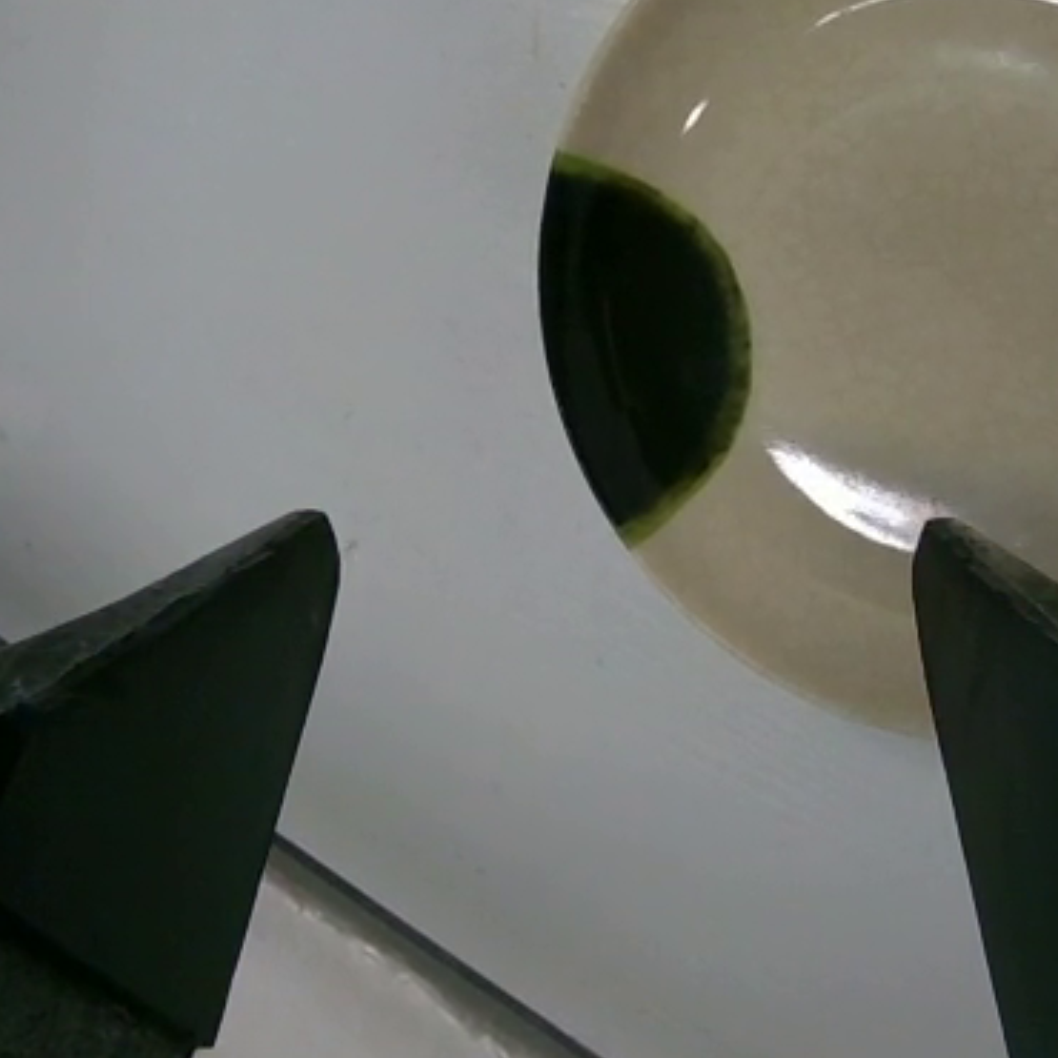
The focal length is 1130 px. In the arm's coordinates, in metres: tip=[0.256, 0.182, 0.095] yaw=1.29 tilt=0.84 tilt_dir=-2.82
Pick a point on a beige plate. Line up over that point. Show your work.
Beige plate: pixel (996, 190)
Going straight down, the gripper lands at: (851, 427)
Gap right in the picture ≈ 0.026 m
Gap up in the picture ≈ 0.045 m
Picture right, in the arm's axes = (cos(yaw), sin(yaw)) = (cos(1.29), sin(1.29)) = (0.277, 0.961)
Picture up, in the arm's axes = (-sin(yaw), cos(yaw)) = (-0.961, 0.277)
Move = gap right × picture right + gap up × picture up = 0.026 × (0.277, 0.961) + 0.045 × (-0.961, 0.277) = (-0.036, 0.037) m
Goal = tip + move = (0.256, 0.182) + (-0.036, 0.037) = (0.220, 0.219) m
Length of the move = √((-0.036)² + 0.037²) = 0.052 m
Lined up already (within 0.02 m)? 0.052 ≥ 0.02, so no
